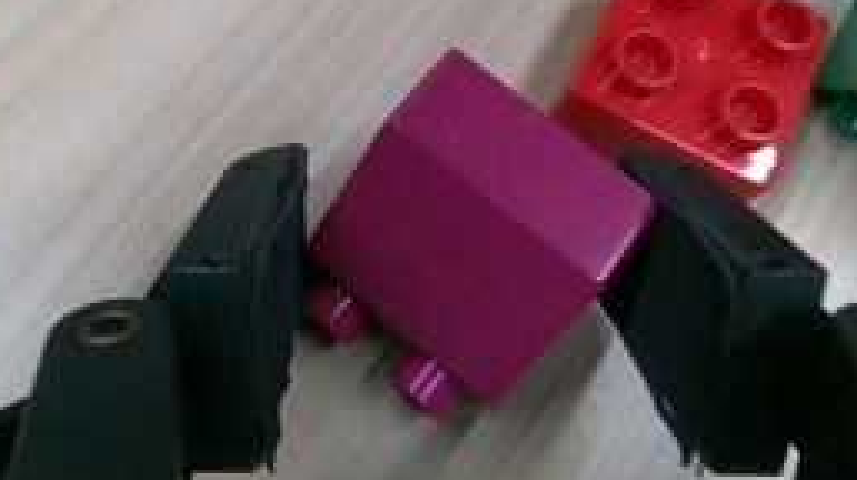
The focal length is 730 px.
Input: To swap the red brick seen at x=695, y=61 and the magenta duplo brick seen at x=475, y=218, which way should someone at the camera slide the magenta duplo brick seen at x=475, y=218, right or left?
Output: right
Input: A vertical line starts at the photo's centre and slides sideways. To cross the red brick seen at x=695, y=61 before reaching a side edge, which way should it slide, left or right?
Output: right
